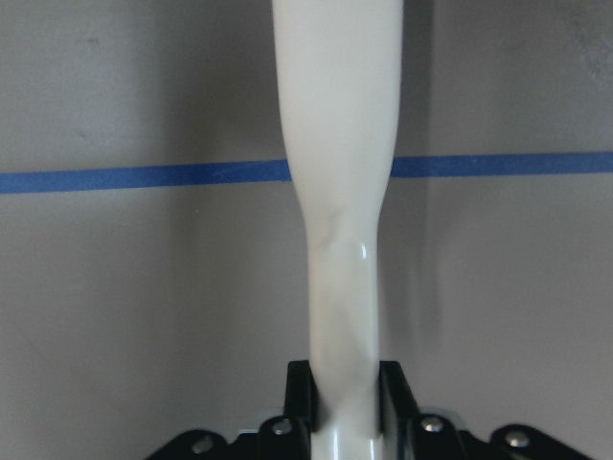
Depth comparison of the surface at (180, 442) and the surface at (523, 177): the farther is the surface at (523, 177).
The offset in depth of the surface at (426, 325) relative to the surface at (220, 127) is 1.4 inches.
Along the camera's viewing axis, the surface at (439, 272) is 8.9 inches out.
From the viewpoint of this photo, the surface at (12, 432) is 10.5 inches away.
The surface at (556, 313) has a depth from the camera of 9.2 inches.
